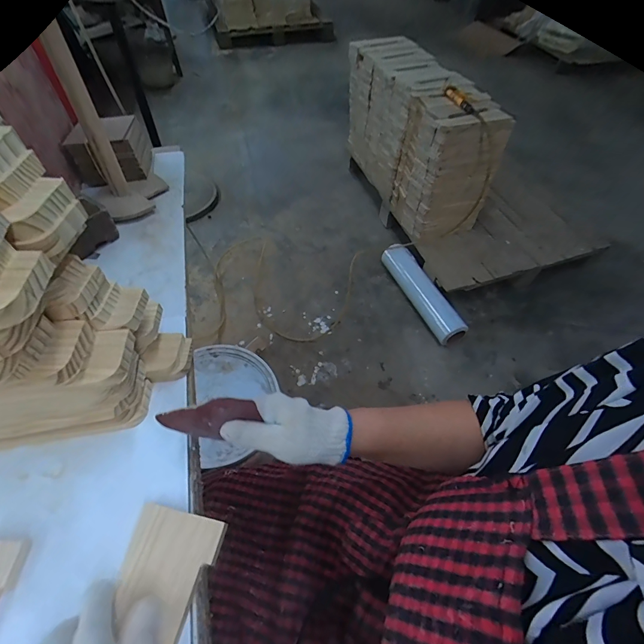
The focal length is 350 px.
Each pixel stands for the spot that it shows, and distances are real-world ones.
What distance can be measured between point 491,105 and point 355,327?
0.807 m

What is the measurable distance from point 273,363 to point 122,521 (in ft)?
2.868

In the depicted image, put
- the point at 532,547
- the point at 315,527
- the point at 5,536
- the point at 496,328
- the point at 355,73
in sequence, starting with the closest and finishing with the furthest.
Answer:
the point at 532,547 → the point at 5,536 → the point at 315,527 → the point at 496,328 → the point at 355,73

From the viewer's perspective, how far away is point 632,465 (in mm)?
183

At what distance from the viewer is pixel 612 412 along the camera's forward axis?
213mm

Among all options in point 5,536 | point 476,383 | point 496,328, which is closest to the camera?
point 5,536

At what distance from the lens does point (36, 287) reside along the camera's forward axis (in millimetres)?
227

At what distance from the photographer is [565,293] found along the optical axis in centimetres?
135.9

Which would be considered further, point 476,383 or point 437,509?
point 476,383

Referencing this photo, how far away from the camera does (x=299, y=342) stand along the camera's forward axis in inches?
49.78

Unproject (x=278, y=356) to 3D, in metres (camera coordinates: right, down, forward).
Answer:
(-0.152, 0.119, 1.222)

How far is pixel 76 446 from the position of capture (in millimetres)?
376

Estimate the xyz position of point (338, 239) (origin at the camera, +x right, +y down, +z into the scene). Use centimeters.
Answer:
(7.3, -36.5, 155.7)

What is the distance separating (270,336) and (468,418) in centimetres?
96.9

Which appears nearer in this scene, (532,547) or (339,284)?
(532,547)

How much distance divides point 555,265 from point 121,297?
1523 mm

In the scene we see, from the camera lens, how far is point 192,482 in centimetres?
36.7

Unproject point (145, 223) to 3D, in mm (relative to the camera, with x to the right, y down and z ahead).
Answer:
(-309, -173, 620)

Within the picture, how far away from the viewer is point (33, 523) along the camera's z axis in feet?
1.078

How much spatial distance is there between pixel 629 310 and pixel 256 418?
1.631 meters

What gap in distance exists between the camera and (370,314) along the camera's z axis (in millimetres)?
1314

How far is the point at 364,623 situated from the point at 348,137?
74.32 inches

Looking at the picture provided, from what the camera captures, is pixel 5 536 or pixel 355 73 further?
pixel 355 73
